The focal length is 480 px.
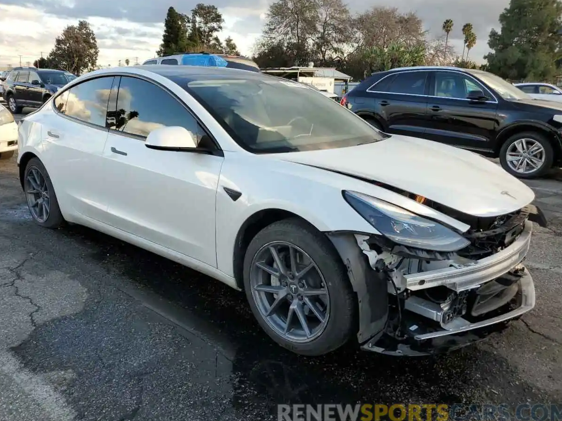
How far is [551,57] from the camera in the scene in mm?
52841

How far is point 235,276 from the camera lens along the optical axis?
3006 mm

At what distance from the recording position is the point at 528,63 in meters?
51.8

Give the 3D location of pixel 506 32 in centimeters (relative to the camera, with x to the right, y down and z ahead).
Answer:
(2571, -2036, 5522)

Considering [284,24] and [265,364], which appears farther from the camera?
[284,24]

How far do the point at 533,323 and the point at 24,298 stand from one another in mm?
3490

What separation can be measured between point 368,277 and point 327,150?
107 centimetres

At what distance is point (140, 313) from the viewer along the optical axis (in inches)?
128

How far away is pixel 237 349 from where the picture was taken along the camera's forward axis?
2809mm

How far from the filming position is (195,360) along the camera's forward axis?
8.88ft

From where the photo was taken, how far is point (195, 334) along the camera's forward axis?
297 cm

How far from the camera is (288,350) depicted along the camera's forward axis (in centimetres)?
275

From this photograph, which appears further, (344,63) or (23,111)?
(344,63)

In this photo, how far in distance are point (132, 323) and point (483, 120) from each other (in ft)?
22.8

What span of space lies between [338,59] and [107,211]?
50.9m

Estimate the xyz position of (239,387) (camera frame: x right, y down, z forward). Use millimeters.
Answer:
(-213, 908, 2475)

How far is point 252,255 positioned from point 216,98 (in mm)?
1198

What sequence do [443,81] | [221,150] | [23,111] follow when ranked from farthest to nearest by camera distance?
[23,111] → [443,81] → [221,150]

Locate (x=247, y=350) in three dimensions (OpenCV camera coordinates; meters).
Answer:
(-0.19, 0.81, 2.80)

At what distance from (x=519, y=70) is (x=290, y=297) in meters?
59.4

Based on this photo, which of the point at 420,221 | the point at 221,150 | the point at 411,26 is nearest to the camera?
the point at 420,221

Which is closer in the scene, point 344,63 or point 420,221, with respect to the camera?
point 420,221

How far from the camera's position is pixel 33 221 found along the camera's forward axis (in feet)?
17.1
